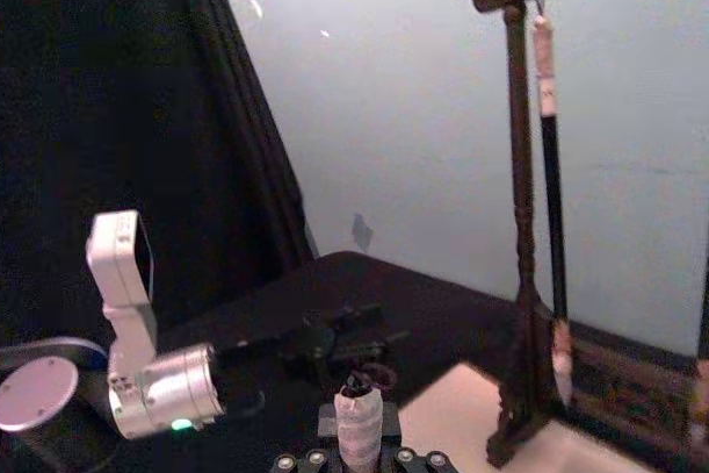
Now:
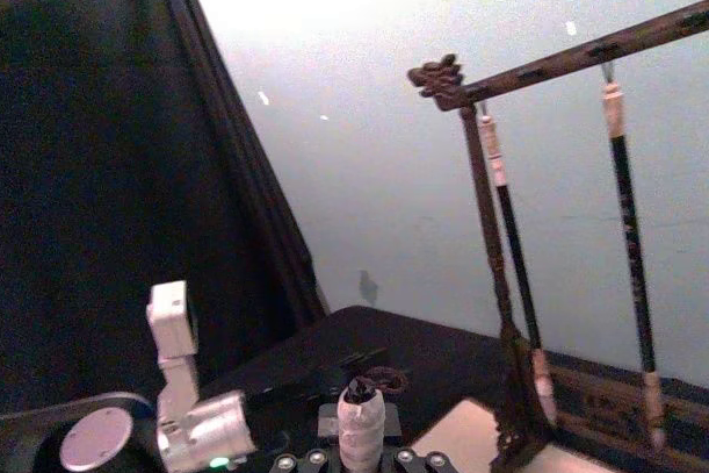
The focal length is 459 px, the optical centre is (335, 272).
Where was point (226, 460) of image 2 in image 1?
[190, 423]
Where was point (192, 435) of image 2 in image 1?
[149, 393]
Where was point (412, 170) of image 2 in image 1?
[423, 101]
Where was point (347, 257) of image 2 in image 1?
[341, 198]
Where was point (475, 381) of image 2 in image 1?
[475, 345]
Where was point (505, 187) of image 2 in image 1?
[552, 119]
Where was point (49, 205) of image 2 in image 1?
[5, 115]
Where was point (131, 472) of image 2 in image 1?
[77, 432]
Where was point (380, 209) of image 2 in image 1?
[381, 146]
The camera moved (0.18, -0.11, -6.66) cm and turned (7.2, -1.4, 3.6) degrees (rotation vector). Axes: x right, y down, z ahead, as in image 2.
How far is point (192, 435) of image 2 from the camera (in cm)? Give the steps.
Same point in image 1: (149, 393)
Lens distortion: small
Corrected for the turn = (149, 393) rotated by (-7.2, 1.4, -3.6) degrees = (164, 467)
Shift in y = 467 - 435 = 32 px
Pixels from centre = 467 - 272 = 195 px
Depth = (focal length · move down - pixels from centre · move ahead) / shift = (459 · (-0.11) - 195 · (-6.66)) / 32 = (-50.49 - (-1298.7)) / 32 = 1248.21 / 32 = 39.0 cm
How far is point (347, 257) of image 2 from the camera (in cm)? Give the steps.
Same point in image 1: (341, 198)
Lens distortion: small
Corrected for the turn = (341, 198) rotated by (-7.2, 1.4, -3.6) degrees = (349, 256)
Shift in x = 349 - 347 = 2 px, too small to triangulate
Depth by eye ≈ 91.4 cm
